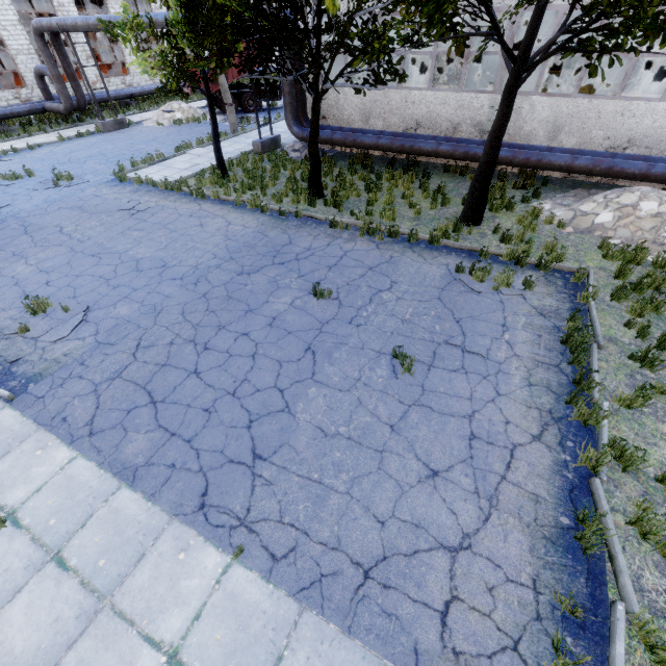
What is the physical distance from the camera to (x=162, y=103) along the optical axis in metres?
27.7

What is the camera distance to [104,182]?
1426 centimetres

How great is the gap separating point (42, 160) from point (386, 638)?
927 inches

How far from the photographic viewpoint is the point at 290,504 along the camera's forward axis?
4508 mm

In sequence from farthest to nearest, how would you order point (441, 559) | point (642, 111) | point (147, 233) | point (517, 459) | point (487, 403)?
point (642, 111) → point (147, 233) → point (487, 403) → point (517, 459) → point (441, 559)

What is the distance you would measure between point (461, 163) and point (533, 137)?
9.29ft

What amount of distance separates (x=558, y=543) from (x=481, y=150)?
13229 millimetres

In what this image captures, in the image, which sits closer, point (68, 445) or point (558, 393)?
point (68, 445)

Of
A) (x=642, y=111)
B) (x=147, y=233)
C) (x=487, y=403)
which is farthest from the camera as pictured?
(x=642, y=111)

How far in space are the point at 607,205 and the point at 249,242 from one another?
11.0 m

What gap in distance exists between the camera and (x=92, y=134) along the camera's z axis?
21.0 meters

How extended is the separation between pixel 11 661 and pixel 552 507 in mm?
6377

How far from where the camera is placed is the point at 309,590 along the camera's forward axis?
12.5 ft

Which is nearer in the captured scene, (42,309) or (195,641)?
(195,641)

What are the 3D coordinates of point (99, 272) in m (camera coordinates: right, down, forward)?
(-6.28, -1.64, 8.95)

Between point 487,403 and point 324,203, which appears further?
point 324,203

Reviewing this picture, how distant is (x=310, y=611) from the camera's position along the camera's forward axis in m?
3.68

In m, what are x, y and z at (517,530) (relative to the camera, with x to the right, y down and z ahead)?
(2.31, 2.47, 4.16)

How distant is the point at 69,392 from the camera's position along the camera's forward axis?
596cm

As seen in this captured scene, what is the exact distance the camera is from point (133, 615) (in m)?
3.67

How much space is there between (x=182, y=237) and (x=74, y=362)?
524cm

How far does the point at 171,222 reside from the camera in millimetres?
11211

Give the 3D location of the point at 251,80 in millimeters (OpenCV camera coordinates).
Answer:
(-2346, -7247, 9562)
